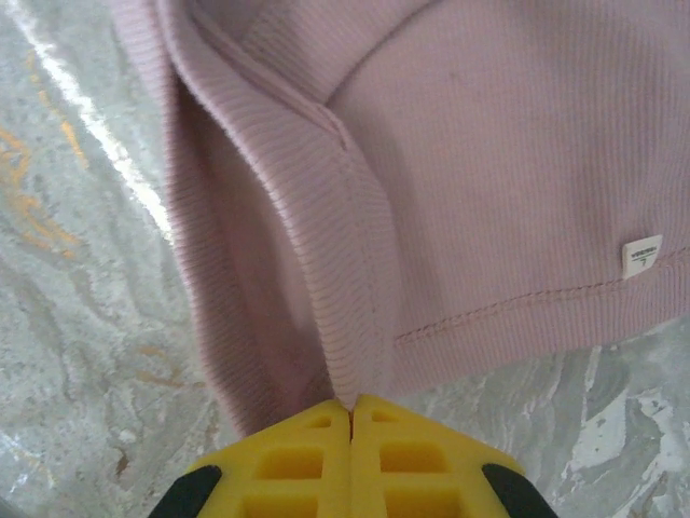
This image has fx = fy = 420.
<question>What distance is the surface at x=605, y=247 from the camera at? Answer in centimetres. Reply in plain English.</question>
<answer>Seen from the camera, the surface at x=605, y=247 lies at a depth of 12.1 centimetres.</answer>
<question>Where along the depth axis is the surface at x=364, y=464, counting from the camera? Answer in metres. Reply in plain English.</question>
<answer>From the lens, the surface at x=364, y=464 is about 0.064 metres away.</answer>
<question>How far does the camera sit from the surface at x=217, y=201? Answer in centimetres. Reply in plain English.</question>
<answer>The estimated depth of the surface at x=217, y=201 from the camera is 10.4 centimetres.</answer>
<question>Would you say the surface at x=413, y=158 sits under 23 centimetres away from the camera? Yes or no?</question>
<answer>Yes.</answer>
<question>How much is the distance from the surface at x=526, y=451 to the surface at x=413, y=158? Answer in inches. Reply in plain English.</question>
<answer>In the real scene, the surface at x=526, y=451 and the surface at x=413, y=158 are separated by 4.7 inches, point to point.</answer>
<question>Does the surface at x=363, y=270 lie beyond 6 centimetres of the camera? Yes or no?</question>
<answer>Yes.</answer>
